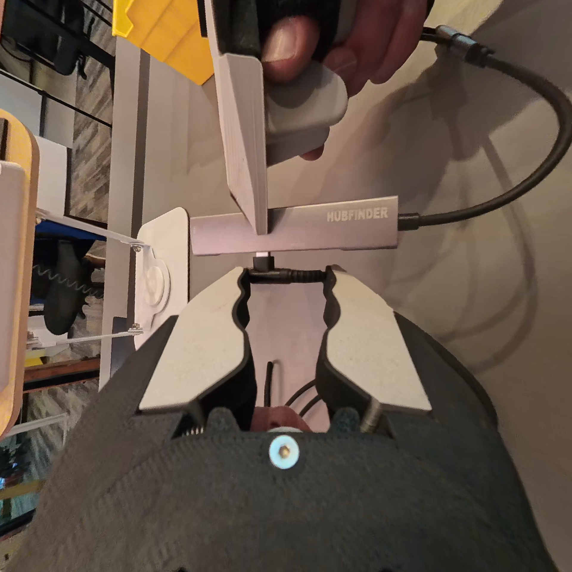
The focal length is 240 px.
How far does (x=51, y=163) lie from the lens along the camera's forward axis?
3.492 metres

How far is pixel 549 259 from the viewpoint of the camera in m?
0.127

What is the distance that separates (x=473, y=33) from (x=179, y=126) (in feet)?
1.215

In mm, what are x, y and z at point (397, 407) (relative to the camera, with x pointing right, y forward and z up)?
(28, 61, -31)

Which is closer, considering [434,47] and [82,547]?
[82,547]

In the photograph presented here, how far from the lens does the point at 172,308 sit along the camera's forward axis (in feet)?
1.153

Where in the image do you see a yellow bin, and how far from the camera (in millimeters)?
(167, 34), 265 millimeters

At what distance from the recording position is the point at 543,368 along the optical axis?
0.126m

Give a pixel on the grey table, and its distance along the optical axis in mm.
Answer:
(464, 309), 148 mm

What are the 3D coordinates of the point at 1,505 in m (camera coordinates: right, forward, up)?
(-4.005, 3.383, -3.097)

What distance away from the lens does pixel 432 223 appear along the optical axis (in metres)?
0.102

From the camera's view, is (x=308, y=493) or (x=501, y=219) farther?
(x=501, y=219)

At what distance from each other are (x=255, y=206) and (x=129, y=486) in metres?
0.097

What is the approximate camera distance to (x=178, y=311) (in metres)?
0.341

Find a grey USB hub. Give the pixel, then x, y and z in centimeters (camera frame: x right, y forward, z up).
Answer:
(325,229), at (1.8, 10.8, 2.6)

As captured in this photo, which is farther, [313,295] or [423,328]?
[313,295]

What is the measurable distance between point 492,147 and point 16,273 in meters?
0.397

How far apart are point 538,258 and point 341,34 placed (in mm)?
152

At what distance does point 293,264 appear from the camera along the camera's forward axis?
0.747 ft

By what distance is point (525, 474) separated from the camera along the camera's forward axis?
128 millimetres
